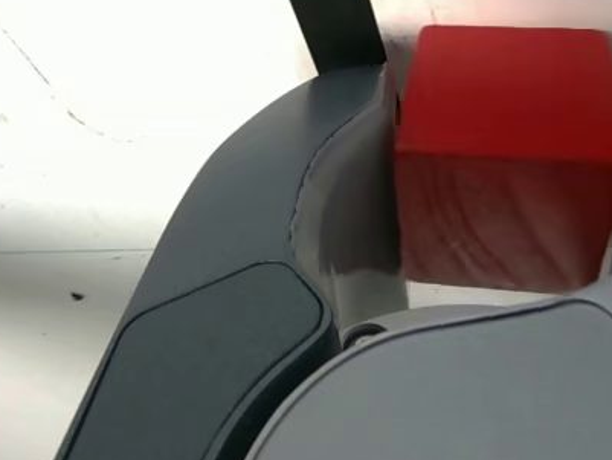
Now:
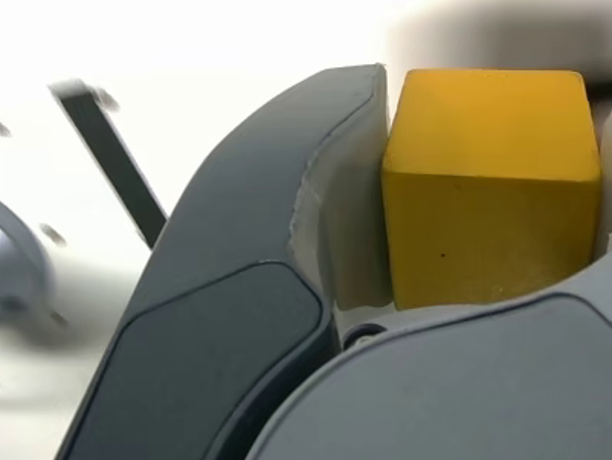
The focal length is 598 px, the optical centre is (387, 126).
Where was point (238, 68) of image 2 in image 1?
out of view
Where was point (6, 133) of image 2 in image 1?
out of view
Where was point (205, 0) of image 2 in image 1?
out of view
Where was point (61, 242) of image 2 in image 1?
out of view
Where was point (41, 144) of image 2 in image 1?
out of view
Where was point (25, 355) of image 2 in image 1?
out of view
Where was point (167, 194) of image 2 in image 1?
out of view
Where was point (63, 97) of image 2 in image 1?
out of view
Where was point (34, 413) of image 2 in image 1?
out of view
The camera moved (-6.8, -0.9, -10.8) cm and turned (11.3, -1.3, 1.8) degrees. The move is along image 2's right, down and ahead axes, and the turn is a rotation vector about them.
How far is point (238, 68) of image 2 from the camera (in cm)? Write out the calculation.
Same point in image 1: out of view, so can't triangulate
Depth by eye ≈ 24.5 cm
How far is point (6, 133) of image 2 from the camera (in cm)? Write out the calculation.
Same point in image 1: out of view, so can't triangulate
Depth by eye ≈ 28.3 cm
